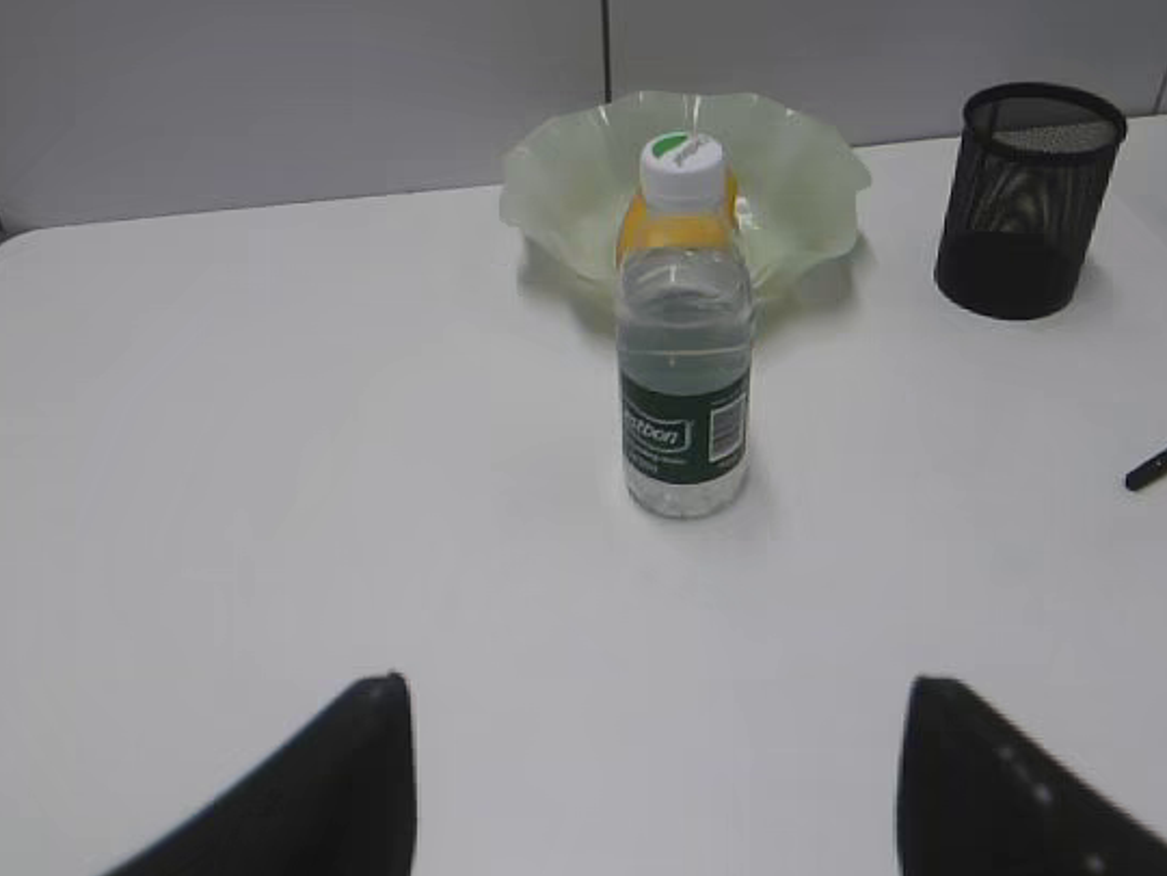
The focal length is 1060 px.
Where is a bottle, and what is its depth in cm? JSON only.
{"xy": [688, 355], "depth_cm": 42.9}
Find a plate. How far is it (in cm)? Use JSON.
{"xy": [567, 182], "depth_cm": 65.8}
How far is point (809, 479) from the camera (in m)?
0.512
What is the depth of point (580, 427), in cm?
54.2
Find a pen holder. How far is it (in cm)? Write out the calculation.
Location: (1029, 200)
Opposite edges: (982, 315), (1056, 85)
Apparent size = √((1056 - 982)² + (315 - 85)²) = 242 px
Real size ≈ 12.8 cm
Distance from the camera = focal length × real size / apparent size = 1060 × 12.8 / 242 = 56.1 cm
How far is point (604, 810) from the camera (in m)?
0.394
